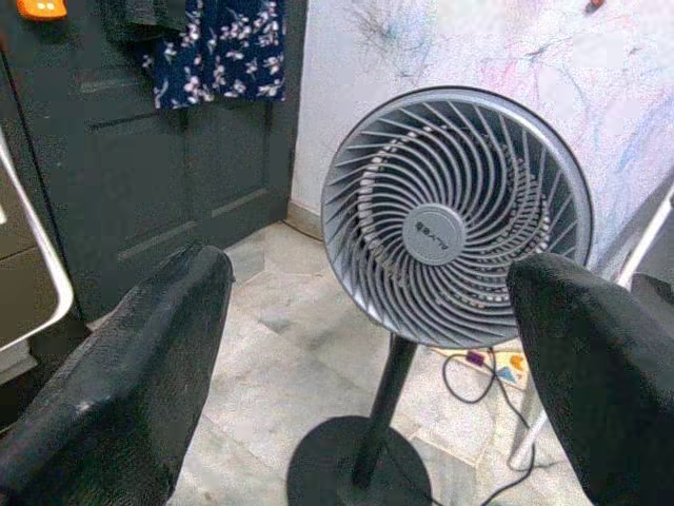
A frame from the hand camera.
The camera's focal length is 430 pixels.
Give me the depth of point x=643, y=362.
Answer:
0.061m
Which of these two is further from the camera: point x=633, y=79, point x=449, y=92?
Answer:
point x=633, y=79
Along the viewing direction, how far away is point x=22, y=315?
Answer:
0.430m
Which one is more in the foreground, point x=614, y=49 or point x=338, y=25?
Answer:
point x=614, y=49
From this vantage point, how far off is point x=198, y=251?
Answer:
0.090m
